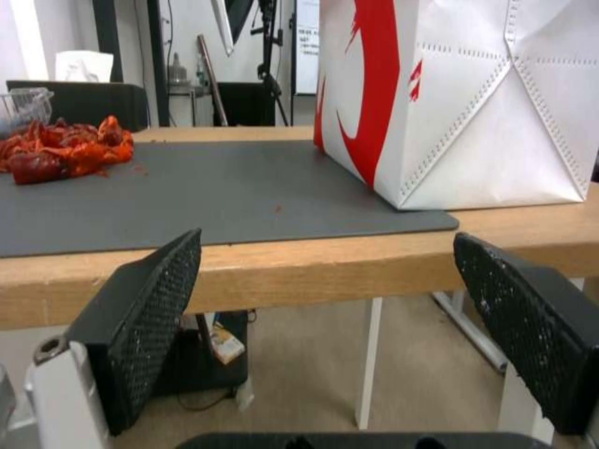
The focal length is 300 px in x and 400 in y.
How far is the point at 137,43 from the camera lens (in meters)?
1.076

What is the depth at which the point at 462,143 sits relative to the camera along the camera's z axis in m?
0.238

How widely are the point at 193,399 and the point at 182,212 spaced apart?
102.2cm

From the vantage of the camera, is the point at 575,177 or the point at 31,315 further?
the point at 575,177

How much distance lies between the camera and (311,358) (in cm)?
129.6

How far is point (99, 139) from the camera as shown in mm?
420

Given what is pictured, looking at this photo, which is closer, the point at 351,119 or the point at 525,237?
the point at 525,237

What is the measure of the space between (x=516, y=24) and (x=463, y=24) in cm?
5.1

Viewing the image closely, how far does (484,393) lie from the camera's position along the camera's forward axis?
1194 millimetres

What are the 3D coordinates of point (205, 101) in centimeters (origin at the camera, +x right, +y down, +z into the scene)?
(-70.7, -69.9, 222.8)

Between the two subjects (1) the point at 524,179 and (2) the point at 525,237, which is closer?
(2) the point at 525,237

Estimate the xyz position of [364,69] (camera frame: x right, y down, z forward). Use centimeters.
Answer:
(5.8, -10.9, 27.8)

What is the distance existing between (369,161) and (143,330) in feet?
0.776

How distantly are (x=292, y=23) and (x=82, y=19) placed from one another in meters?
1.839

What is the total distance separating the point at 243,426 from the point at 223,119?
200.3cm

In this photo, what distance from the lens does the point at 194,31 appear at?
2.486 meters

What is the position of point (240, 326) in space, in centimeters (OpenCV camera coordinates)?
(-26.3, 32.5, 131.4)

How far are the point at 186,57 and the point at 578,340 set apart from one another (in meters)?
2.859

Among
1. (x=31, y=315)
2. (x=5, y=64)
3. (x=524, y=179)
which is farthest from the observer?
(x=5, y=64)

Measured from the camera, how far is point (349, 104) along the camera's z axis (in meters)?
0.311

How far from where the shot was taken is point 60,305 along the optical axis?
0.531 ft

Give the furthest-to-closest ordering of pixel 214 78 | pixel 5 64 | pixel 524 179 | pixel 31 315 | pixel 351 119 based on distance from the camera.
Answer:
pixel 214 78
pixel 5 64
pixel 351 119
pixel 524 179
pixel 31 315

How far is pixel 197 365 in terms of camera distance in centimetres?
112.5
